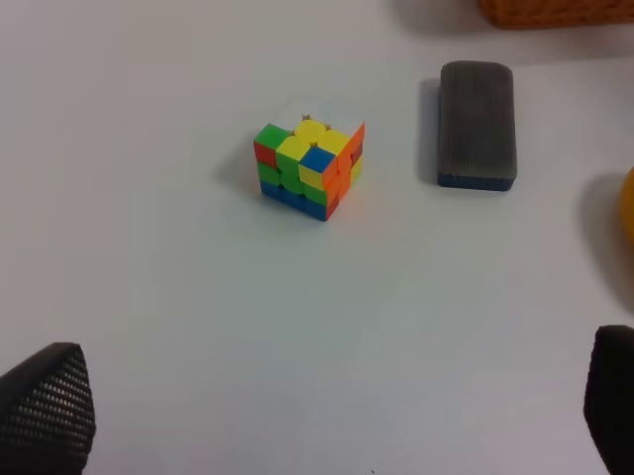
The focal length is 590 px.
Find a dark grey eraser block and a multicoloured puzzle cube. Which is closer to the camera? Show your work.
Dark grey eraser block: at (476, 125), depth ~ 31.8 cm
Multicoloured puzzle cube: at (308, 168), depth ~ 26.9 cm
Comparison: 26.9 < 31.8
Answer: multicoloured puzzle cube
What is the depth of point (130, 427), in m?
0.24
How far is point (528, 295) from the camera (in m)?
0.27
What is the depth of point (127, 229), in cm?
30.0
